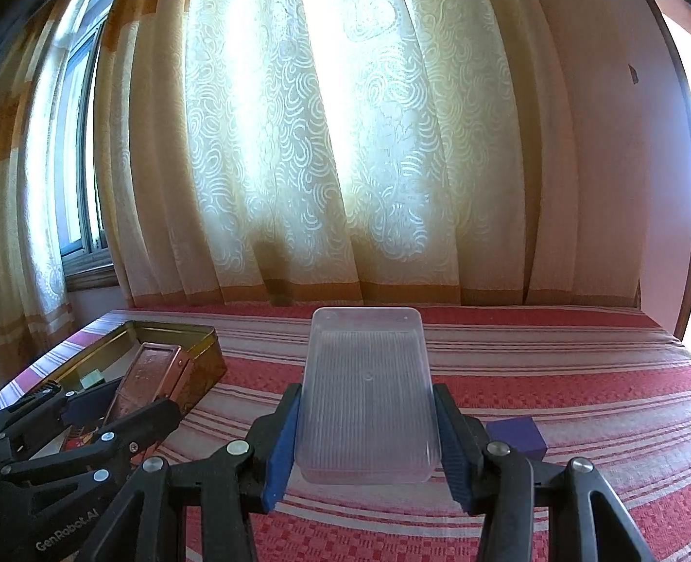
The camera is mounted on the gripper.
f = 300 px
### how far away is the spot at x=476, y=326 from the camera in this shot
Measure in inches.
14.4in

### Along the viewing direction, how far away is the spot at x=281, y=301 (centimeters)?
51.2cm

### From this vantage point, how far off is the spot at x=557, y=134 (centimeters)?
29.9cm

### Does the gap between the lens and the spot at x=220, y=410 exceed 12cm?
yes

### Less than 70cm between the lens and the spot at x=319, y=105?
yes

